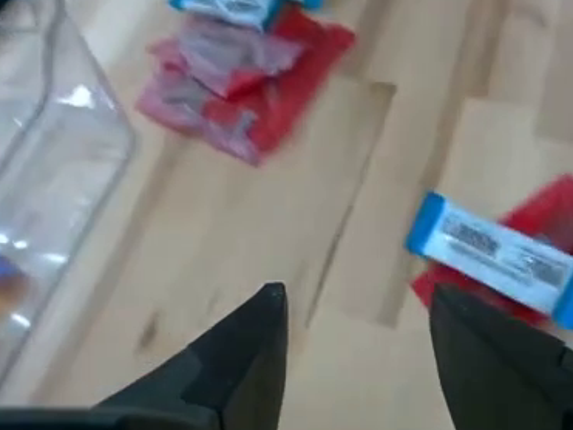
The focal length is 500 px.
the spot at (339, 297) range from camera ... 26.6 centimetres
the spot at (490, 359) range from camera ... 7.4 centimetres
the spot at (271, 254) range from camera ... 28.7 centimetres
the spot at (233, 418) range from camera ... 6.3 centimetres
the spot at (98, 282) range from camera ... 30.4 centimetres
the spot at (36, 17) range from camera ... 43.8 centimetres
